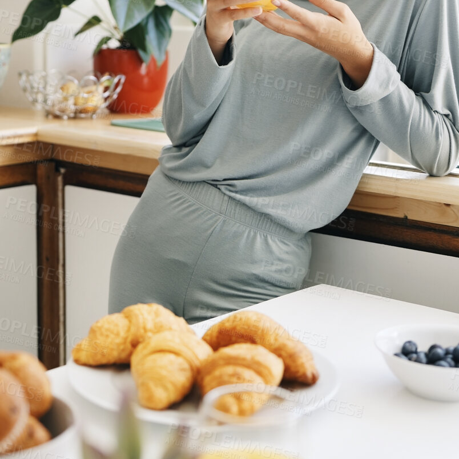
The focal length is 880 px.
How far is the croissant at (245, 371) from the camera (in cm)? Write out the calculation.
Edges: (196, 377), (282, 377)
True span ≈ 7.2 cm
Span in the image = 282 − 196 = 86 px
Depth = focal length × true span / span in the image = 880 × 7.2 / 86 = 73.7 cm
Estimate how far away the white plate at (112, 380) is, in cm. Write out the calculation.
Edges: (74, 392), (338, 383)
True span ≈ 23.9 cm
Span in the image = √((338 − 74)² + (392 − 383)²) = 264 px
Depth = focal length × true span / span in the image = 880 × 23.9 / 264 = 79.7 cm
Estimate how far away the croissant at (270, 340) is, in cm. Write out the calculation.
Edges: (204, 332), (318, 378)
True span ≈ 11.4 cm
Span in the image = √((318 − 204)² + (378 − 332)²) = 123 px
Depth = focal length × true span / span in the image = 880 × 11.4 / 123 = 81.6 cm
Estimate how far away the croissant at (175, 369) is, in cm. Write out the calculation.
Edges: (131, 354), (210, 354)
True span ≈ 6.7 cm
Span in the image = 210 − 131 = 79 px
Depth = focal length × true span / span in the image = 880 × 6.7 / 79 = 74.6 cm
